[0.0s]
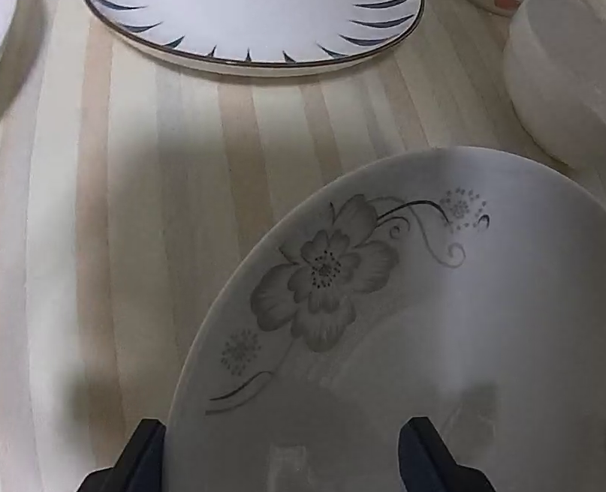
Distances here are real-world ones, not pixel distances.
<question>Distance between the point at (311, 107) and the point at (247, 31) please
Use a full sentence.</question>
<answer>A string stretched from the point at (311, 107) to the point at (247, 31) would measure 0.062 m.</answer>
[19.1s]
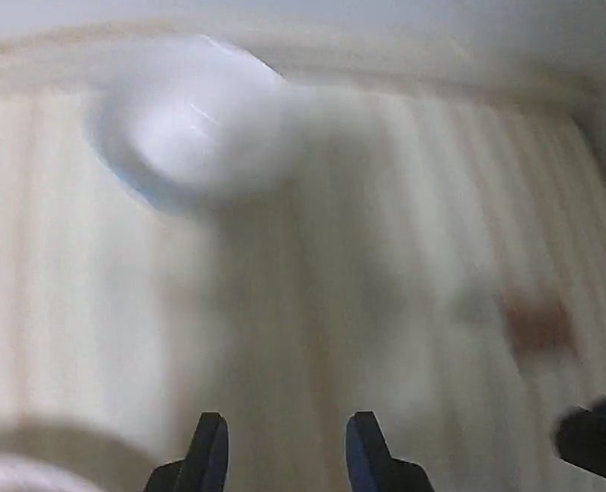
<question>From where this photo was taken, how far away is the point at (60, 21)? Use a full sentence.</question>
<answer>Looking through the camera, the point at (60, 21) is about 0.271 m away.</answer>
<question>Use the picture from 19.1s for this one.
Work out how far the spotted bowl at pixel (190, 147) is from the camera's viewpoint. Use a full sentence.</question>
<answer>Relative to the camera, the spotted bowl at pixel (190, 147) sits at a depth of 0.306 m.</answer>
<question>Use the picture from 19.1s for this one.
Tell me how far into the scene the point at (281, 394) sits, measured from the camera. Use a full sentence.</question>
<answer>The point at (281, 394) has a depth from the camera of 0.263 m.</answer>
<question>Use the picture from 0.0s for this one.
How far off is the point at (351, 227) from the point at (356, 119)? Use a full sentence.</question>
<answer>Measured point to point, the point at (356, 119) and the point at (351, 227) are 0.132 m apart.</answer>
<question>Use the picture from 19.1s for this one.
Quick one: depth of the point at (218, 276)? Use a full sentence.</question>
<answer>Relative to the camera, the point at (218, 276) sits at a depth of 0.280 m.</answer>
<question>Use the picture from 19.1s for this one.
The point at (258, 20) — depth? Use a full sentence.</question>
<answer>Along the camera's viewing axis, the point at (258, 20) is 0.318 m out.</answer>
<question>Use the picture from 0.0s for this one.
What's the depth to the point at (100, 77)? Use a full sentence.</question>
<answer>Seen from the camera, the point at (100, 77) lies at a depth of 0.220 m.</answer>
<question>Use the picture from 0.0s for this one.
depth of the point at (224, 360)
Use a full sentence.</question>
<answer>In camera coordinates, the point at (224, 360) has a depth of 0.109 m.</answer>
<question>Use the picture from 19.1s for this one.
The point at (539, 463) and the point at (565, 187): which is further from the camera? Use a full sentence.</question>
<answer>Of the point at (539, 463) and the point at (565, 187), the one farther from the camera is the point at (565, 187).</answer>
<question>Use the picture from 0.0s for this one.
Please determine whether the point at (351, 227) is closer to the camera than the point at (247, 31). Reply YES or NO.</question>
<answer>YES</answer>
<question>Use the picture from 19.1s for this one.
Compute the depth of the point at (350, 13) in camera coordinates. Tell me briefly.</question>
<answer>The depth of the point at (350, 13) is 0.325 m.</answer>
